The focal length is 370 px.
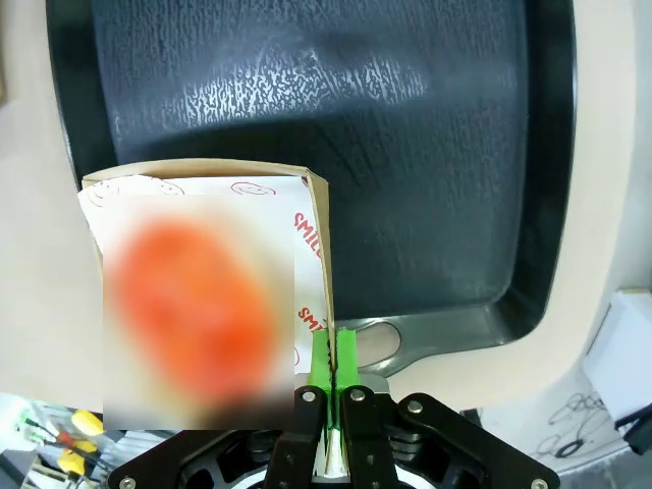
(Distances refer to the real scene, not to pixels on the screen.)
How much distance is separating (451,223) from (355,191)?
63 millimetres

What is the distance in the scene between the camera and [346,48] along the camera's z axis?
17.1 cm

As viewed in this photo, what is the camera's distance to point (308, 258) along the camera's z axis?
0.140m

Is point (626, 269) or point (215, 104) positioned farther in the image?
point (626, 269)

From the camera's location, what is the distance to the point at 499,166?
19.9cm

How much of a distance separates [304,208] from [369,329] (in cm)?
14.1

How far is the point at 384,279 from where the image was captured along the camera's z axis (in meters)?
0.236

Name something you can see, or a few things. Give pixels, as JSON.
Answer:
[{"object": "paper-lined box", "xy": [193, 170]}]

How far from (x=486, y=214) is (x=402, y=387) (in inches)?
6.21

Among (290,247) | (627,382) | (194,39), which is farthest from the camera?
(627,382)

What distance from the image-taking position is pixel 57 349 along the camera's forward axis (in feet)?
0.923

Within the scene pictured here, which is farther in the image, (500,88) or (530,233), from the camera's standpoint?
(530,233)

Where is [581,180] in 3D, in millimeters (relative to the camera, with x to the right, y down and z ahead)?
(169, -49, 207)

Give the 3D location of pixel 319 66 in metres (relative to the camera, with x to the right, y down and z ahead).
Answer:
(-0.006, -0.096, 0.175)

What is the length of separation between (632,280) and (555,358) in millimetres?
1477

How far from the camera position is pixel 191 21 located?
0.161 m

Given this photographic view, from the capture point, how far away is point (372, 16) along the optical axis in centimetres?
16.2

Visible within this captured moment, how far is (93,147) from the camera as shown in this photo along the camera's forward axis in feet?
0.595
